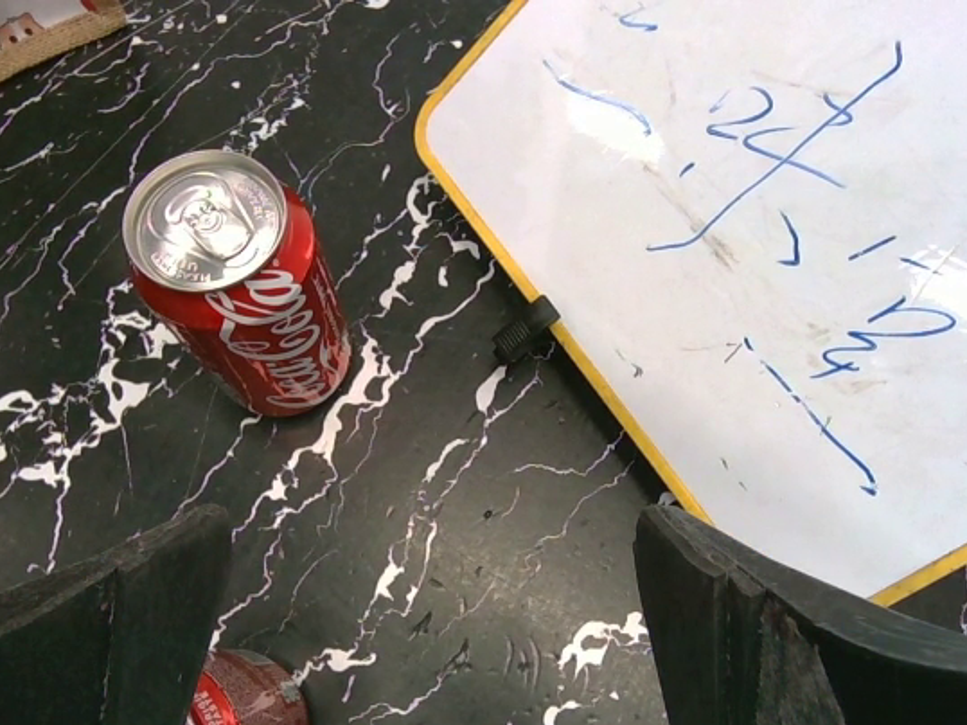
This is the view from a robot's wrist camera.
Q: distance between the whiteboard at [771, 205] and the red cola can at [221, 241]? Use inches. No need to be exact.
8
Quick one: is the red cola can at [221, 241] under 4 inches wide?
Yes.
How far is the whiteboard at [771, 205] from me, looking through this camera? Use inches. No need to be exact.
11
